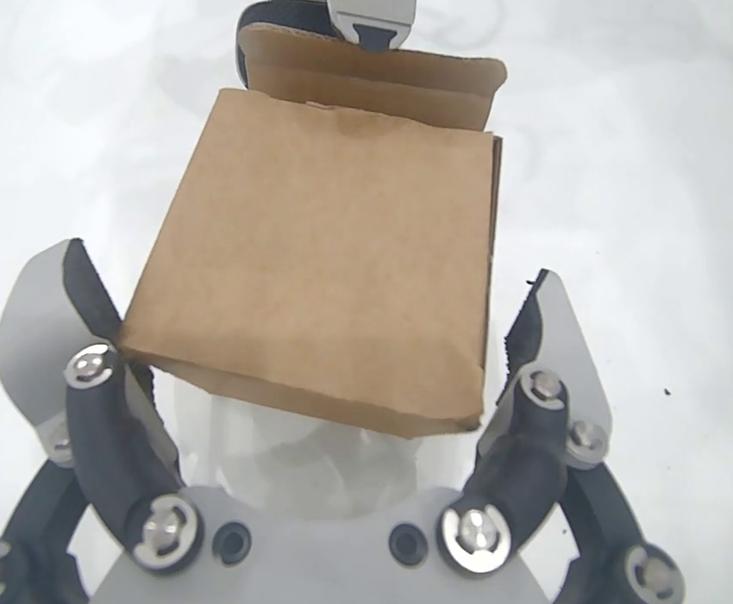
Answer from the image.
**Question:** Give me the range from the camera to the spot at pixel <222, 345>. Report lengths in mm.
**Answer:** Roughly 91 millimetres.

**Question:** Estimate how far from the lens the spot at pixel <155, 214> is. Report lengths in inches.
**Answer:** 7.4 inches or so.

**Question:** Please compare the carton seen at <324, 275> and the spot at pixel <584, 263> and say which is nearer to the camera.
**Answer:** The carton seen at <324, 275> is closer to the camera.

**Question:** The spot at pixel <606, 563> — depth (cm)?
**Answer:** 7.6 centimetres, roughly.

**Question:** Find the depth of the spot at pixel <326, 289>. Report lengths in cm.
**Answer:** Somewhere near 9.9 centimetres.

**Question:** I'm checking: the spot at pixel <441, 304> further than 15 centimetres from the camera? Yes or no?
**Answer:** no

